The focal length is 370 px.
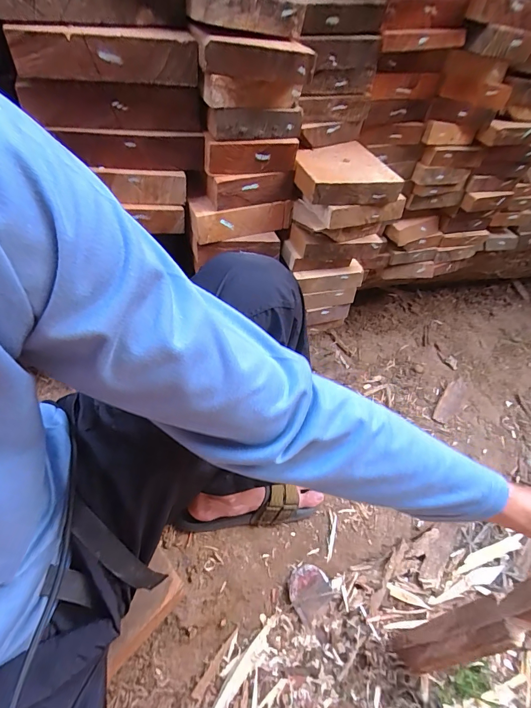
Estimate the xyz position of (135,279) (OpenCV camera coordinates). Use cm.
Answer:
(-6.7, -3.8, 18.8)

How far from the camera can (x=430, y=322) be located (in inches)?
41.50

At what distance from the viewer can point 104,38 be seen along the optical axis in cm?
37.2

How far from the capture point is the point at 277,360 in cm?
27.8

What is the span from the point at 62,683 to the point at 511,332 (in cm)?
124.4

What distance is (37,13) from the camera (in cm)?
35.7

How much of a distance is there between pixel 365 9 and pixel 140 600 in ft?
2.541

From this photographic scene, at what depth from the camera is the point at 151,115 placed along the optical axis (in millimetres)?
433

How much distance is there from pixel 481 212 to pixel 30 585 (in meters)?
0.923

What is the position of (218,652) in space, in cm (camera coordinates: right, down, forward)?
(-7.7, 49.0, 60.4)

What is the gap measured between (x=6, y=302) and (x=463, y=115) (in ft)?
2.366

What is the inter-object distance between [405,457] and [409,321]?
804mm

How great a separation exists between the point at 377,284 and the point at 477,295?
399mm

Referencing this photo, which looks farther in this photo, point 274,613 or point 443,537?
point 443,537

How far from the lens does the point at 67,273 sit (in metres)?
0.163

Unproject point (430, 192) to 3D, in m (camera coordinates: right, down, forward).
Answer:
(0.305, -0.299, 0.684)

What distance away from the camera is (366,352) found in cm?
95.4

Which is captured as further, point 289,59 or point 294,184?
point 294,184

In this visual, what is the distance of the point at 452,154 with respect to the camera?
634 mm

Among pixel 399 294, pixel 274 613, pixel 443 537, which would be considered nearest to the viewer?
pixel 274 613

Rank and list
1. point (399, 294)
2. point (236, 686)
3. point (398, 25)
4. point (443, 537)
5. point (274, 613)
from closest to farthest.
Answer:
point (398, 25)
point (236, 686)
point (274, 613)
point (443, 537)
point (399, 294)

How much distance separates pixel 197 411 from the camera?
23.4 cm

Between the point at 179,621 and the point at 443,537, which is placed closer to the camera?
the point at 179,621
